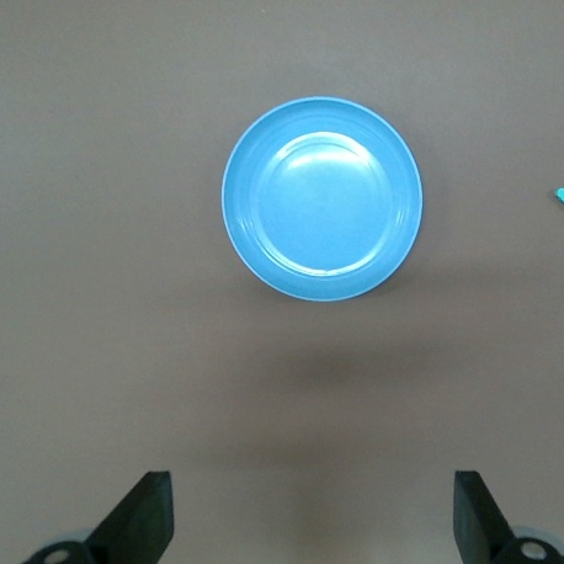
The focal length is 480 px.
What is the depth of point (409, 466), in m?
0.562
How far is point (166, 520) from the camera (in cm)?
14.8
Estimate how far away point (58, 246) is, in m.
0.505
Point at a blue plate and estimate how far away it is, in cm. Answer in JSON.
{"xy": [323, 200], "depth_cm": 48.4}
